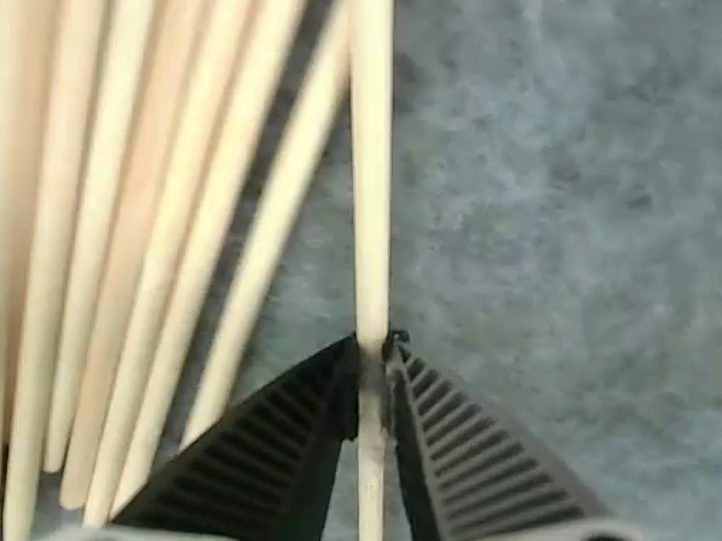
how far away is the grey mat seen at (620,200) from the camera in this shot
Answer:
Relative to the camera, the grey mat seen at (620,200) sits at a depth of 10.9 cm.
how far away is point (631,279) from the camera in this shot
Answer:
Relative to the camera, point (631,279) sits at a depth of 12.0 cm.
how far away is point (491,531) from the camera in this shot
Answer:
Relative to the camera, point (491,531) sits at a depth of 8.3 cm.
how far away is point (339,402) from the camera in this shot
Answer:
Relative to the camera, point (339,402) sits at a depth of 11.9 cm.
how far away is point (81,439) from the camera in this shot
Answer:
Relative to the camera, point (81,439) sits at a depth of 14.9 cm.
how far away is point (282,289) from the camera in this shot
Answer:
Relative to the camera, point (282,289) sits at a depth of 13.0 cm.
